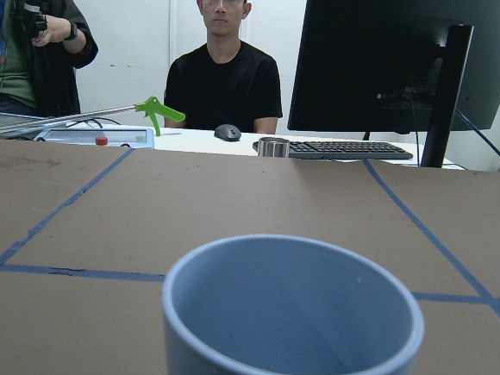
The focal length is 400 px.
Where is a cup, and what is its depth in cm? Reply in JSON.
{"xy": [290, 336], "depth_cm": 16.8}
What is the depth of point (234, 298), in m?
0.161
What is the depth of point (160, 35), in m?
2.419
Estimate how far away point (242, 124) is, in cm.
153.2
